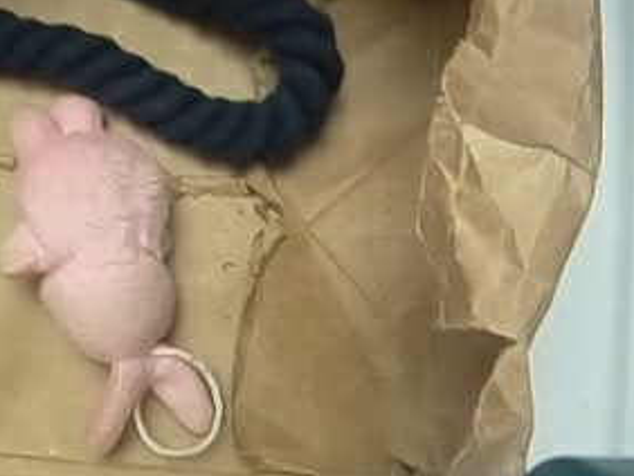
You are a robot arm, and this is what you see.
(1) What's the depth of the spot at pixel (279, 349) in this frame in cm?
Solution: 22.3
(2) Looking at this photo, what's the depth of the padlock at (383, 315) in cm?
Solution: not found
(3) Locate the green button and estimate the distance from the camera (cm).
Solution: green button not found
(4) If I'm looking through this camera, how far away is the spot at pixel (329, 236) in cm?
Solution: 23.3
